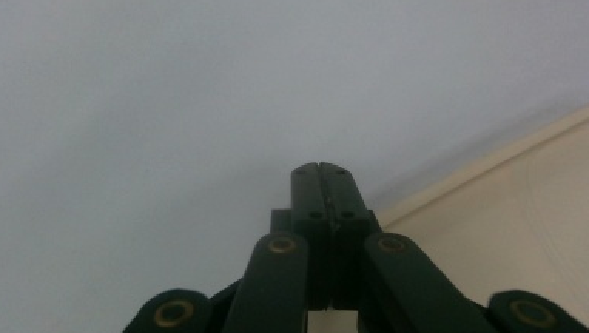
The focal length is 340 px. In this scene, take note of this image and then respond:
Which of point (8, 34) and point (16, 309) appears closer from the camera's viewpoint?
point (16, 309)

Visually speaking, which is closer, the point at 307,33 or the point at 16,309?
the point at 16,309

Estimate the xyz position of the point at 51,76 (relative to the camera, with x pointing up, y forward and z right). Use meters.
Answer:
(0.034, 0.124, -0.092)

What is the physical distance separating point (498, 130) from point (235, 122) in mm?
101

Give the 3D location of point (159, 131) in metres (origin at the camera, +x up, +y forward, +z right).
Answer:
(0.013, 0.122, -0.050)

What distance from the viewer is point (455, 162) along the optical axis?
126 millimetres

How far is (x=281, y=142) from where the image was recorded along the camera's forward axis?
0.406 feet

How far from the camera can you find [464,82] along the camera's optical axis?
0.135m

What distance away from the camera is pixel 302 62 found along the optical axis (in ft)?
0.435

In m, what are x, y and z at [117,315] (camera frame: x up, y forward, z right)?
(-0.049, 0.106, -0.058)

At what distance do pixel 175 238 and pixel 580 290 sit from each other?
0.413 ft

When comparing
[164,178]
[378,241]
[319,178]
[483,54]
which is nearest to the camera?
[378,241]

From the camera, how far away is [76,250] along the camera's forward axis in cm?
11.0

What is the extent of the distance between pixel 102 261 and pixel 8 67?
0.273 ft

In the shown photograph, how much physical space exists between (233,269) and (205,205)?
0.94 inches

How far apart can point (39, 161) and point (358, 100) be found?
0.119 metres

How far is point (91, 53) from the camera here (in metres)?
0.127

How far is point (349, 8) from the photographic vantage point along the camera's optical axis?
5.50 inches

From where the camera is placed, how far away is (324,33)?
0.136 metres

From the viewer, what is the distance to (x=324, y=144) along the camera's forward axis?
4.92 inches

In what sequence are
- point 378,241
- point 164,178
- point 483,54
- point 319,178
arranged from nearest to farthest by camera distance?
point 378,241
point 319,178
point 164,178
point 483,54

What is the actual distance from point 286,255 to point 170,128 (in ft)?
0.253

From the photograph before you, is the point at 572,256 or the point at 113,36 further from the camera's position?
the point at 113,36
